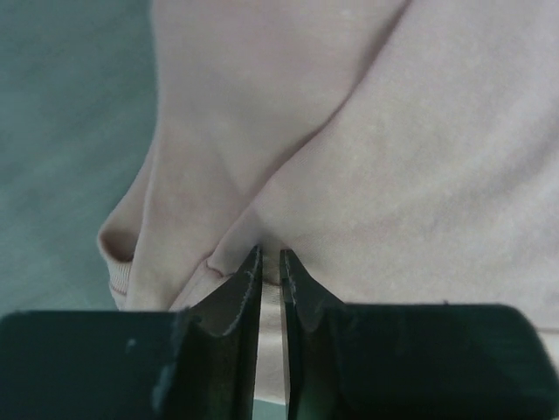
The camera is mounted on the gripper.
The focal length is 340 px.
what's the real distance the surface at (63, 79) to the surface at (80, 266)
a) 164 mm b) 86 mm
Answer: b)
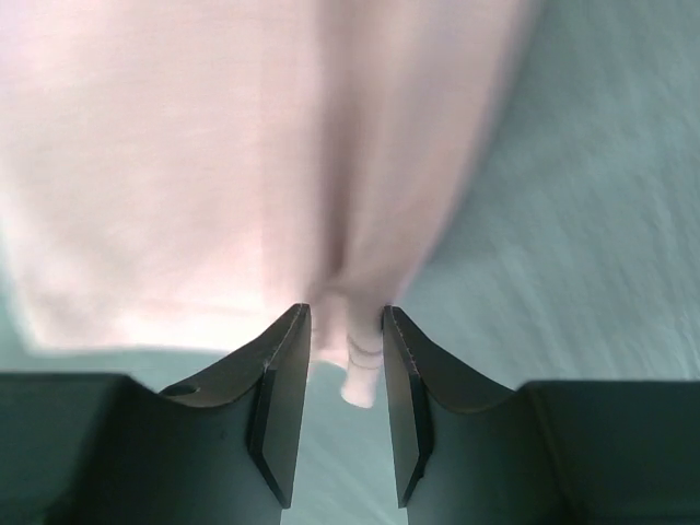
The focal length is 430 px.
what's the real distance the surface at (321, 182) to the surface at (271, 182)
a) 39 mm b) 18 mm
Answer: b)
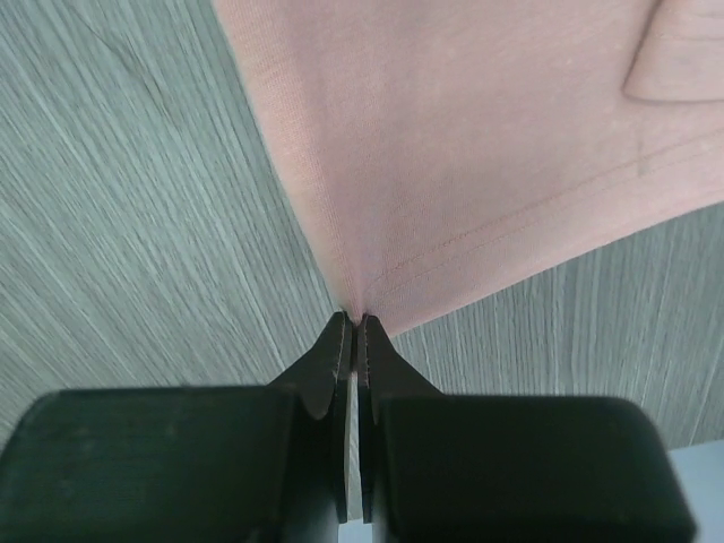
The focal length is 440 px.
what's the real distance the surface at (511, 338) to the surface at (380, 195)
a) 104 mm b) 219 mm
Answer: a)
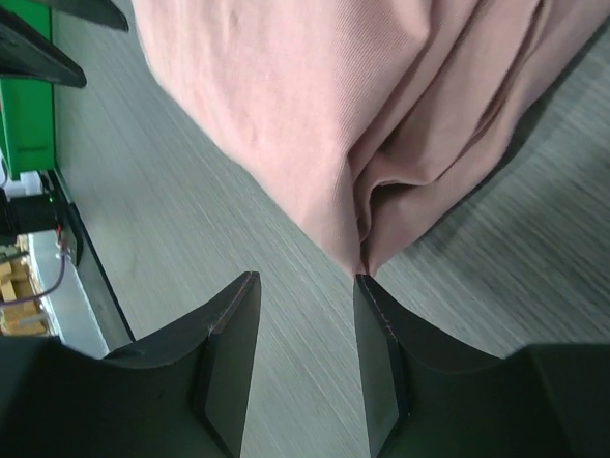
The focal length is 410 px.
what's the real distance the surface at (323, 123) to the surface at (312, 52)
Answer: 24 mm
